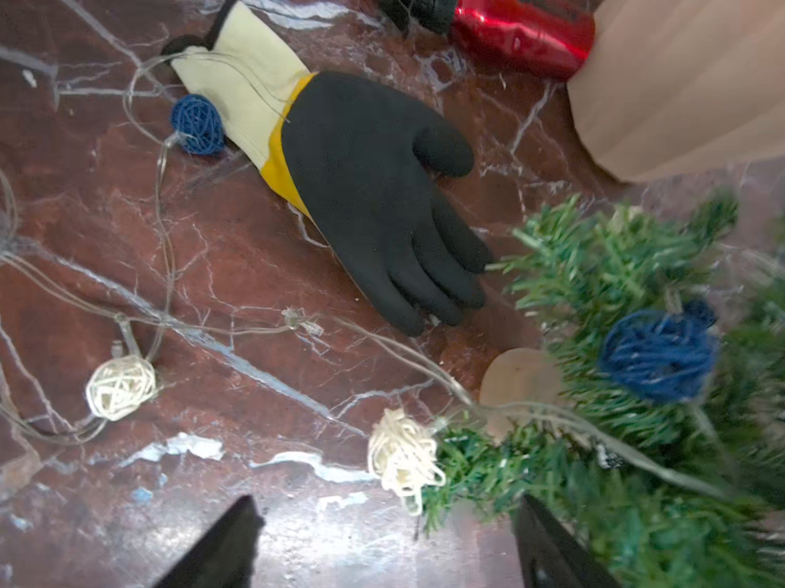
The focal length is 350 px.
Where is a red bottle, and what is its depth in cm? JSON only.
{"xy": [536, 35], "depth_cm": 26.9}
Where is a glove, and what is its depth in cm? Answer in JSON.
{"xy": [340, 140], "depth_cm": 22.4}
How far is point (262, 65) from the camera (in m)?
0.23
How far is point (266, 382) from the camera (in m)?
0.23
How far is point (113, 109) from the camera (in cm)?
20.8
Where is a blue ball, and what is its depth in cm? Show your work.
Pixel: (196, 121)
Endpoints: (182, 134), (219, 115)
Size in pixels = √((219 − 182)² + (134 − 115)²) = 42 px
Physical size ≈ 2.3 cm
Depth = focal length × physical size ÷ size in pixels = 350 × 2.3 ÷ 42 = 19.2 cm
